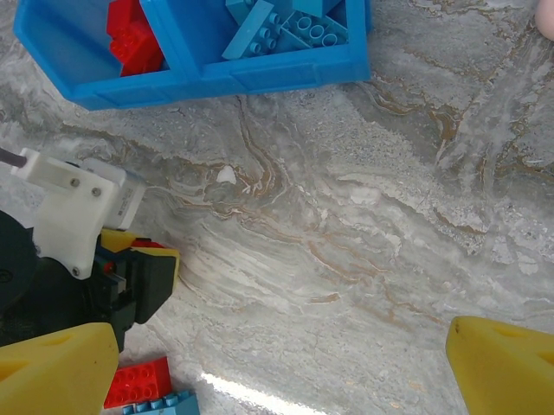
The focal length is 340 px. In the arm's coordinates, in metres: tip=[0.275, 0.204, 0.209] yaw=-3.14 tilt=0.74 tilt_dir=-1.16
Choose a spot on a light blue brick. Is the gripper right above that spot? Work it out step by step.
Light blue brick: at (254, 39)
Where the gripper would land: (364, 301)
Gap right in the picture ≈ -0.076 m
Gap up in the picture ≈ 0.235 m
Picture right, in the arm's axes = (cos(yaw), sin(yaw)) = (cos(-3.14), sin(-3.14)) = (-1.000, -0.002)
Picture up, in the arm's axes = (-sin(yaw), cos(yaw)) = (0.002, -1.000)
Move = gap right * picture right + gap up * picture up = -0.076 * (-1.000, -0.002) + 0.235 * (0.002, -1.000) = (0.076, -0.235) m
Goal = tip + move = (0.275, 0.204) + (0.076, -0.235) = (0.351, -0.031) m
Distance to move = sqrt(0.076^2 + (-0.235)^2) = 0.247 m
Lined up (within 0.02 m)? 0.247 >= 0.02, so no
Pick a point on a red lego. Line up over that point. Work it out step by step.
Red lego: at (144, 382)
Where the gripper would land: (364, 301)
Gap right in the picture ≈ -0.197 m
Gap up in the picture ≈ -0.070 m
Picture right, in the arm's axes = (cos(yaw), sin(yaw)) = (cos(-3.14), sin(-3.14)) = (-1.000, -0.002)
Picture up, in the arm's axes = (-sin(yaw), cos(yaw)) = (0.002, -1.000)
Move = gap right * picture right + gap up * picture up = -0.197 * (-1.000, -0.002) + (-0.070) * (0.002, -1.000) = (0.197, 0.070) m
Goal = tip + move = (0.275, 0.204) + (0.197, 0.070) = (0.472, 0.274) m
Distance to move = sqrt(0.197^2 + 0.070^2) = 0.209 m
Lined up to begin with (within 0.02 m)? 0.209 >= 0.02, so no
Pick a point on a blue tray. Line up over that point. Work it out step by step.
Blue tray: at (62, 32)
Where the gripper would land: (364, 301)
Gap right in the picture ≈ -0.265 m
Gap up in the picture ≈ 0.265 m
Picture right, in the arm's axes = (cos(yaw), sin(yaw)) = (cos(-3.14), sin(-3.14)) = (-1.000, -0.002)
Picture up, in the arm's axes = (-sin(yaw), cos(yaw)) = (0.002, -1.000)
Move = gap right * picture right + gap up * picture up = -0.265 * (-1.000, -0.002) + 0.265 * (0.002, -1.000) = (0.266, -0.264) m
Goal = tip + move = (0.275, 0.204) + (0.266, -0.264) = (0.541, -0.060) m
Distance to move = sqrt(0.266^2 + (-0.264)^2) = 0.375 m
Lined up to begin with (within 0.02 m)? 0.375 >= 0.02, so no
